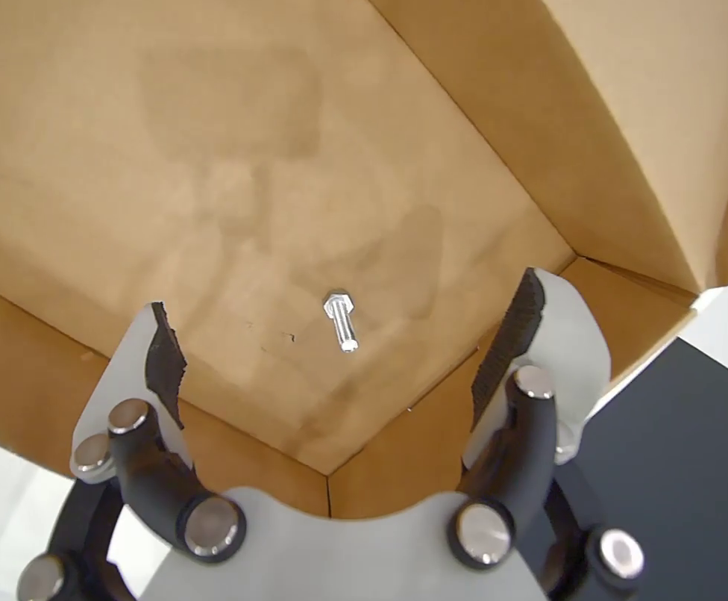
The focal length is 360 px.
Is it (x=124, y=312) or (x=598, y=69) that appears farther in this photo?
(x=124, y=312)

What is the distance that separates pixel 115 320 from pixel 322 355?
103 mm

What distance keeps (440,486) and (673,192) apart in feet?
0.509

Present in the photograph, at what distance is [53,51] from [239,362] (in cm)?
15.3

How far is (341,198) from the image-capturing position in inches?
6.34

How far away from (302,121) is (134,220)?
0.085 meters

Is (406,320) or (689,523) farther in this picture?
(689,523)

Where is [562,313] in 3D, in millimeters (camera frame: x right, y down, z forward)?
(51, 4, 94)

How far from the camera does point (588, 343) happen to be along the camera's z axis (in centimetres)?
9.0

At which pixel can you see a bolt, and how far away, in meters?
(343, 325), 0.171 meters

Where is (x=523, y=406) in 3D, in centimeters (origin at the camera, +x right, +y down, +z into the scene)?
(3.3, 2.3, 7.8)

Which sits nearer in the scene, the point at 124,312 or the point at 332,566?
the point at 332,566

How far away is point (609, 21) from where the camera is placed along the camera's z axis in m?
0.096

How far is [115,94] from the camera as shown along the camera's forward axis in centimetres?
12.9

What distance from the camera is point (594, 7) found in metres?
0.092

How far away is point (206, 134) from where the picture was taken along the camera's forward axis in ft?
0.462

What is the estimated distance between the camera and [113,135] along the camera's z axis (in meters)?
0.135

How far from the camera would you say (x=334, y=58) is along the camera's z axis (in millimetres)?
136
